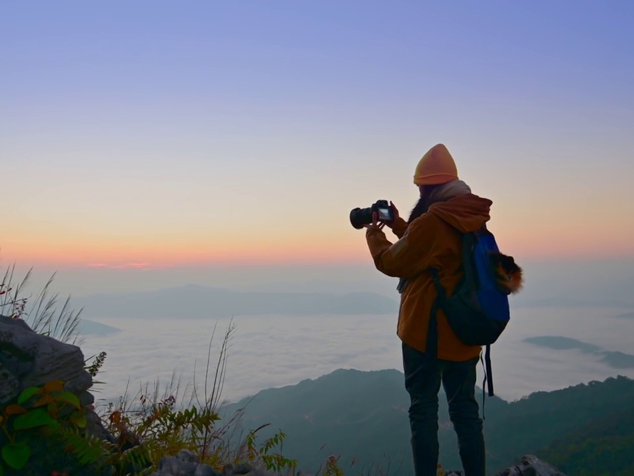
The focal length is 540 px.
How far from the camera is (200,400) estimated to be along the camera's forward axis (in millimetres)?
4062

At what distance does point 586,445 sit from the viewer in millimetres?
29769

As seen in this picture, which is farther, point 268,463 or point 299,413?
point 299,413

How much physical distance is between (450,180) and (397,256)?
2.28 ft

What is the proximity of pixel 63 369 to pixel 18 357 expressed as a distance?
241 millimetres

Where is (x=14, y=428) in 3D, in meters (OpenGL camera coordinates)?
(-1.48, -0.94, -2.59)

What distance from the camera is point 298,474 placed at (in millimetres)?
3744

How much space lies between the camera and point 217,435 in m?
3.83

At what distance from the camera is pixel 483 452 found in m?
3.58

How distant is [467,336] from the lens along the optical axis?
340 cm

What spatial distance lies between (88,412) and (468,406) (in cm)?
239

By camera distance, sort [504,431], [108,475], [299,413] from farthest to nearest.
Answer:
[299,413] → [504,431] → [108,475]

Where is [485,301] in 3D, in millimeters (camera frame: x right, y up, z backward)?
(1060, -401, -3404)

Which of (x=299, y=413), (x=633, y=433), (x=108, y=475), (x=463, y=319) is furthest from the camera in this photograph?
(x=299, y=413)

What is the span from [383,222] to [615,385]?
179 feet

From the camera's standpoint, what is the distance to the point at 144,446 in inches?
118

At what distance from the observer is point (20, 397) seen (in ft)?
8.65

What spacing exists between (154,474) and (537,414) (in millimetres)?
49866

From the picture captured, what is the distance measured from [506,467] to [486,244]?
2.04m

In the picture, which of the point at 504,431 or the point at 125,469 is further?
the point at 504,431

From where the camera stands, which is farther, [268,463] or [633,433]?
[633,433]

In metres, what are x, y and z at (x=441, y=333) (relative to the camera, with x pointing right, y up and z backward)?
(0.79, -0.61, -3.45)

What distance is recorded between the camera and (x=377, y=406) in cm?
5955
